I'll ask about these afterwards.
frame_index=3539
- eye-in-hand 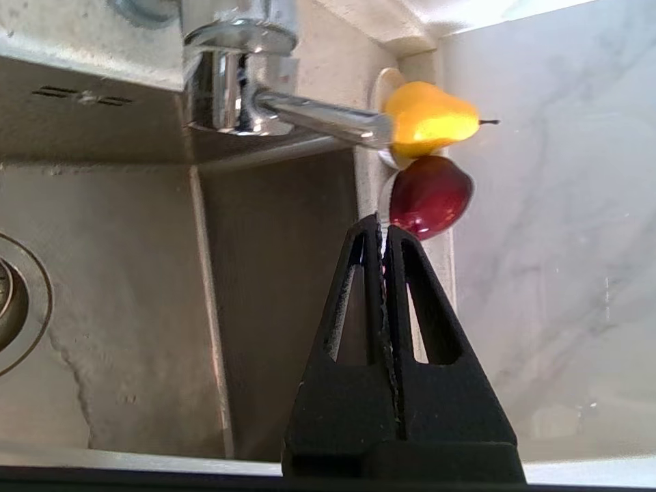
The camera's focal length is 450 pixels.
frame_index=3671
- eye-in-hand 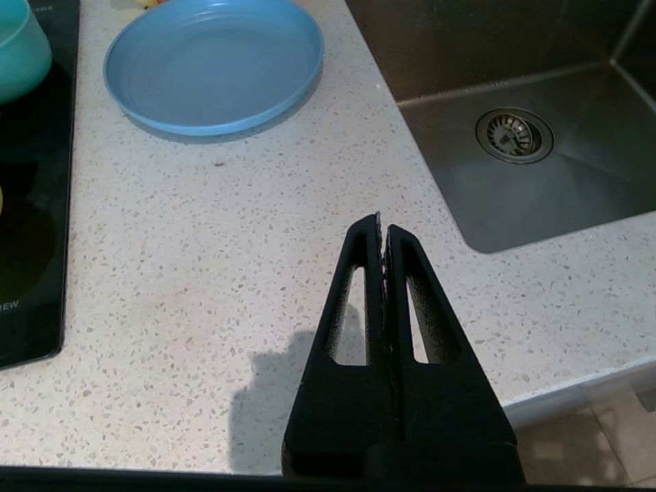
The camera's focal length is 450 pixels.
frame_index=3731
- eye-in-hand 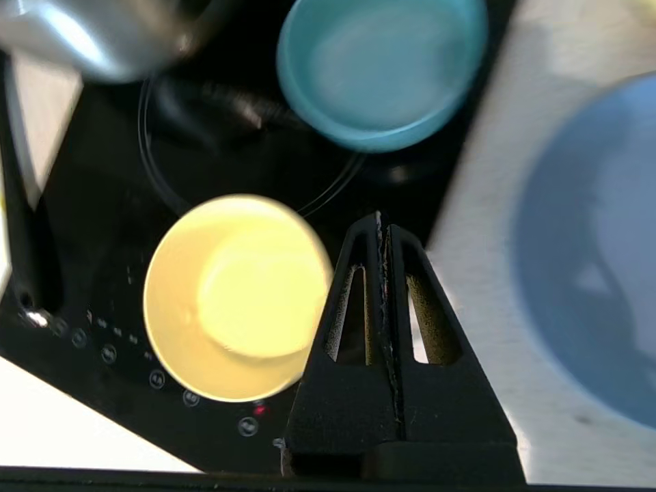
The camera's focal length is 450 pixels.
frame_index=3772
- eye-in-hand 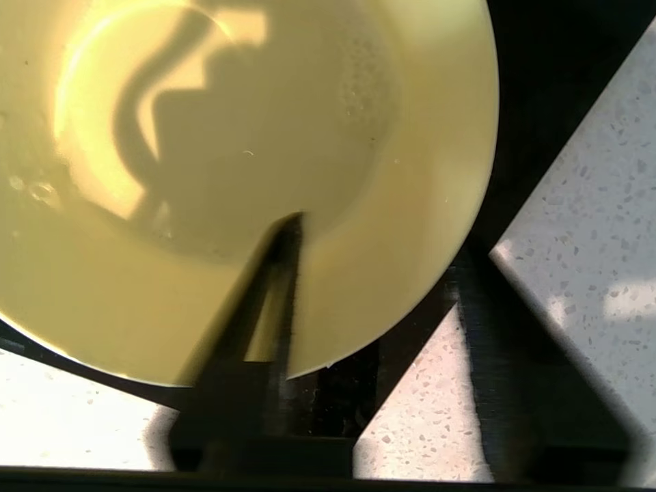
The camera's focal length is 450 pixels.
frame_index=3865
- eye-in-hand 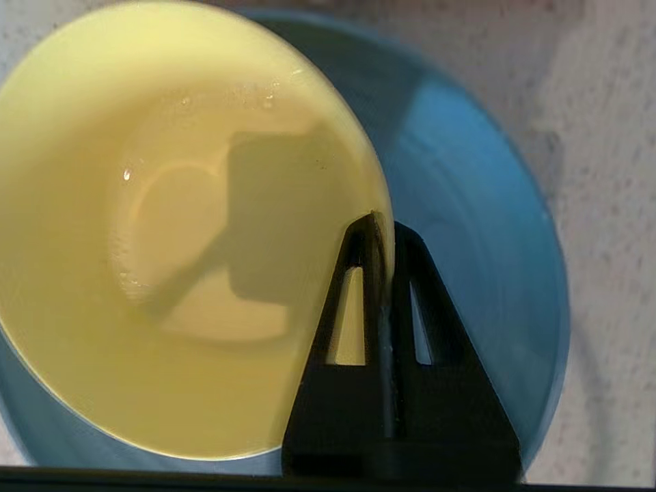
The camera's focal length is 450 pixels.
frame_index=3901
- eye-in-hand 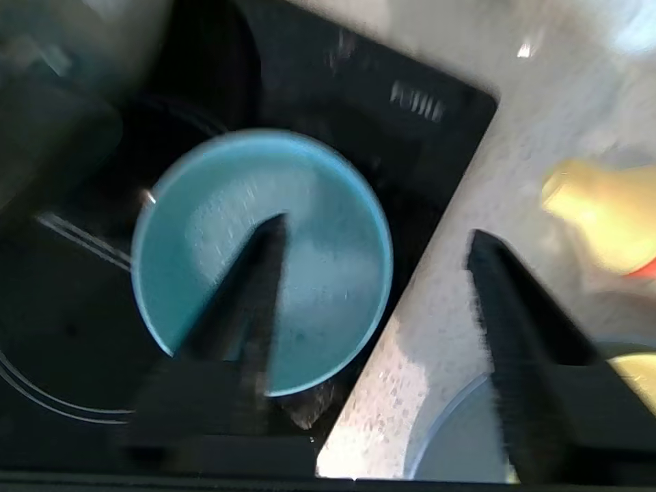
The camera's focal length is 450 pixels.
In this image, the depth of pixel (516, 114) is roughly 243 mm.
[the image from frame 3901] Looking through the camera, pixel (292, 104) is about 253 mm away.
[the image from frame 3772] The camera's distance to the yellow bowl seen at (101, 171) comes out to 147 mm.
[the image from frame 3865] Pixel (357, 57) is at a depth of 155 mm.
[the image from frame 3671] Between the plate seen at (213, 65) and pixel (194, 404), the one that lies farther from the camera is the plate seen at (213, 65).
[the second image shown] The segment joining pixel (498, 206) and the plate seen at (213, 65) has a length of 418 mm.
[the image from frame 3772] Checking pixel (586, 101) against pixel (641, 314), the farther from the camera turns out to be pixel (641, 314).
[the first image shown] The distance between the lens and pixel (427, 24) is 470 mm.
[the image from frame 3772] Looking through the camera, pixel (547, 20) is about 136 mm away.
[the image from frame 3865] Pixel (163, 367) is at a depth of 177 mm.
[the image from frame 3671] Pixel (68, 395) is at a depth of 280 mm.
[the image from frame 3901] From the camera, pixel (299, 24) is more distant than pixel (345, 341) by 46 mm.
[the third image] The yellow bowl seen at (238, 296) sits 302 mm from the camera.
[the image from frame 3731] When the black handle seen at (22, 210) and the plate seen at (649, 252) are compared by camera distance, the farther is the black handle.
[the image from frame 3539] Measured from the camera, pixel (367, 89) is 472 mm away.
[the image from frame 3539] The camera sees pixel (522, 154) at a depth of 500 mm.
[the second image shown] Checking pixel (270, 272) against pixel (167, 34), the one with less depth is pixel (270, 272).
